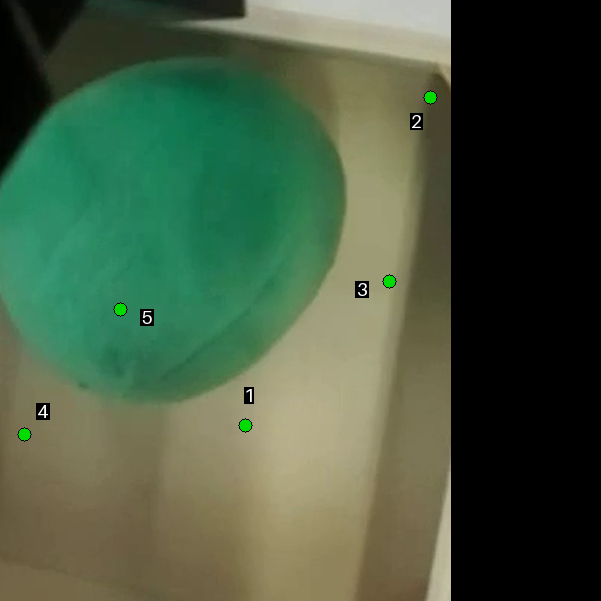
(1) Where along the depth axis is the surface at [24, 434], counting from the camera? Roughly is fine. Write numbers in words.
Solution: twenty-six centimetres
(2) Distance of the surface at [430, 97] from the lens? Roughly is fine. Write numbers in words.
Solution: twenty-three centimetres
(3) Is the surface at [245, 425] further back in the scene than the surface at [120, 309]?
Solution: yes
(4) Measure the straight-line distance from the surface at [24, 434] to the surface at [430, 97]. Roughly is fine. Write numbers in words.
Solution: twelve centimetres
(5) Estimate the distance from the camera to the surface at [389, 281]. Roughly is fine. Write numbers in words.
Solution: twenty-three centimetres
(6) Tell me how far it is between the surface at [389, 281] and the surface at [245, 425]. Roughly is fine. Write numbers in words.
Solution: four centimetres
